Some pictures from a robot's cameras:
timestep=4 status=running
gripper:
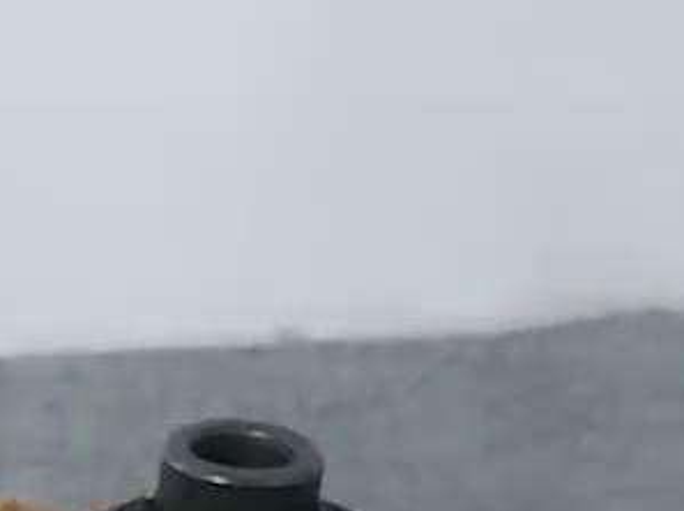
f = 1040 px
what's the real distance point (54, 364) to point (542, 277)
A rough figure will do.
Point (542, 277) lies at a distance from point (54, 364) of about 160 millimetres.

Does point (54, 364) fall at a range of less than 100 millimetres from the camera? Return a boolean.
false

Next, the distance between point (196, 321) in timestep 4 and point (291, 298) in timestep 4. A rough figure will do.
In the real scene, point (196, 321) in timestep 4 and point (291, 298) in timestep 4 are separated by 32 millimetres, point to point.

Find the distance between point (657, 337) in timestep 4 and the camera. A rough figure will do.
From the lens, point (657, 337) in timestep 4 is about 324 millimetres away.

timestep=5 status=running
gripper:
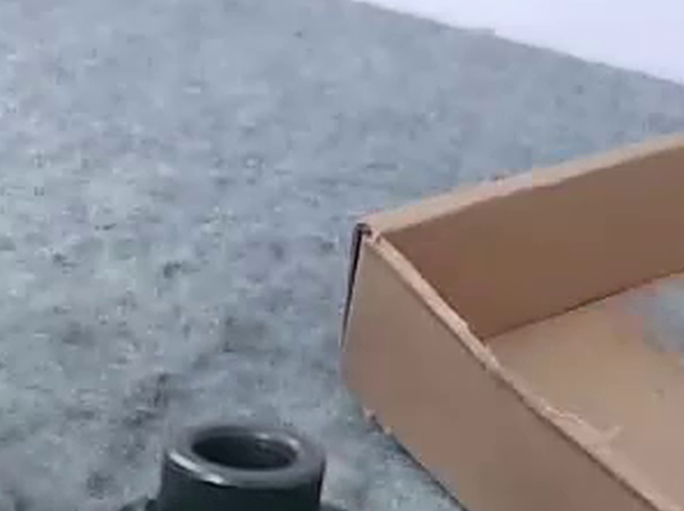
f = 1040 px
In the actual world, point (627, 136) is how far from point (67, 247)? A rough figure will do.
As the crow flies, point (627, 136) to point (67, 247) is 193 millimetres.

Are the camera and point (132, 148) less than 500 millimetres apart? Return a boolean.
true

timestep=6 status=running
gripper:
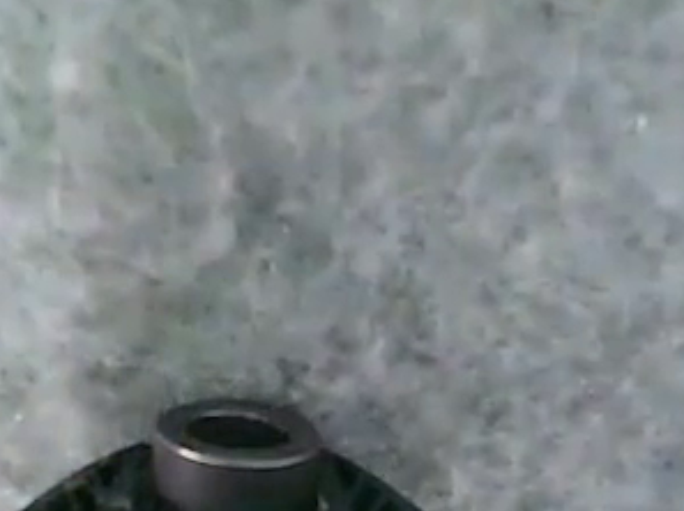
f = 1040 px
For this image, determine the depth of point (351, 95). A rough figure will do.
The image puts point (351, 95) at a depth of 111 millimetres.

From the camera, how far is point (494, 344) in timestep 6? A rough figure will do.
The range from the camera to point (494, 344) in timestep 6 is 119 millimetres.

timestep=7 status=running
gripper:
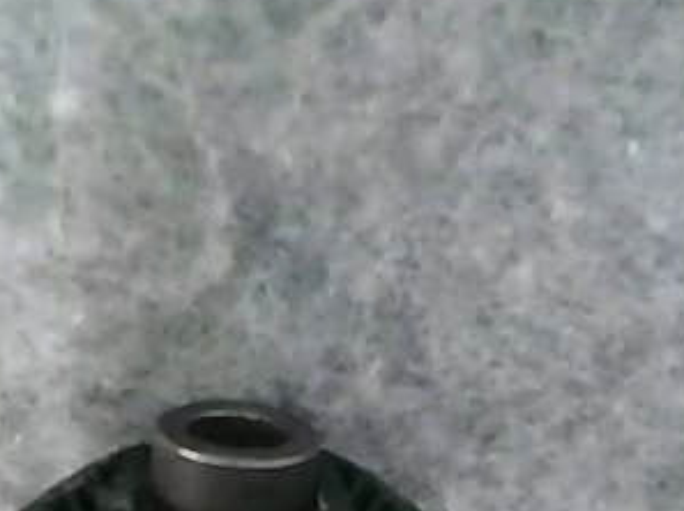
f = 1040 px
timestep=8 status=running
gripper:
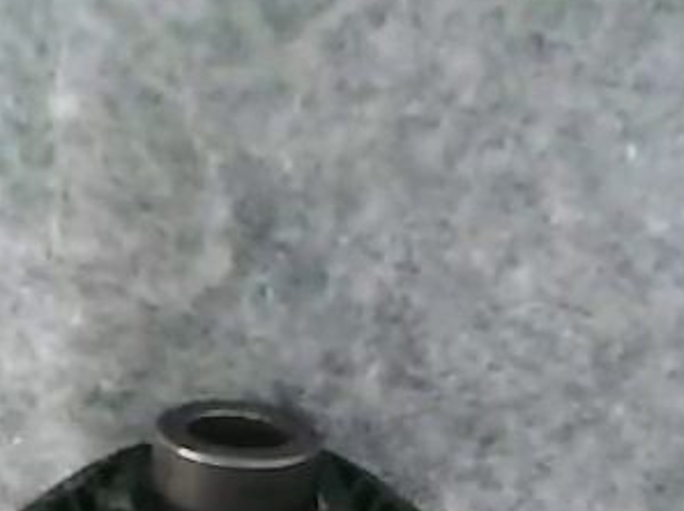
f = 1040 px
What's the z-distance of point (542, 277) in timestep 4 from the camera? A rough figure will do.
The estimated depth of point (542, 277) in timestep 4 from the camera is 327 millimetres.

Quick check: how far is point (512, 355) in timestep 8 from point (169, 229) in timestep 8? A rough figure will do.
As the crow flies, point (512, 355) in timestep 8 to point (169, 229) in timestep 8 is 42 millimetres.

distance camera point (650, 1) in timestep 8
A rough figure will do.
The distance between the lens and point (650, 1) in timestep 8 is 111 millimetres.

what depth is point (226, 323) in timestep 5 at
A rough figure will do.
The camera is separated from point (226, 323) in timestep 5 by 250 millimetres.

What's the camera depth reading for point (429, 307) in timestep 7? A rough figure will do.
Relative to the camera, point (429, 307) in timestep 7 sits at a depth of 118 millimetres.

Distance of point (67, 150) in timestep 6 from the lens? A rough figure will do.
Point (67, 150) in timestep 6 sits 112 millimetres from the camera.

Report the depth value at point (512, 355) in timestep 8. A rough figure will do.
The estimated depth of point (512, 355) in timestep 8 from the camera is 120 millimetres.

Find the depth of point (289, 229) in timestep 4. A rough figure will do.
As far as I can tell, point (289, 229) in timestep 4 is 316 millimetres from the camera.

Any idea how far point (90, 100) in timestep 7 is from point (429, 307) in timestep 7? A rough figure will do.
Point (429, 307) in timestep 7 lies at a distance from point (90, 100) in timestep 7 of about 44 millimetres.

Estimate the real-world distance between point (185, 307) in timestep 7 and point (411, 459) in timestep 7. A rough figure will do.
As the crow flies, point (185, 307) in timestep 7 to point (411, 459) in timestep 7 is 32 millimetres.

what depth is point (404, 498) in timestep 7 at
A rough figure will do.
Point (404, 498) in timestep 7 sits 112 millimetres from the camera.

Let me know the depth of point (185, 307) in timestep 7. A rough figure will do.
The camera's distance to point (185, 307) in timestep 7 comes out to 117 millimetres.

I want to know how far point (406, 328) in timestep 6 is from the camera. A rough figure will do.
From the lens, point (406, 328) in timestep 6 is about 118 millimetres away.

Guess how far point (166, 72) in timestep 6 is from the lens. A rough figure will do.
Point (166, 72) in timestep 6 sits 110 millimetres from the camera.

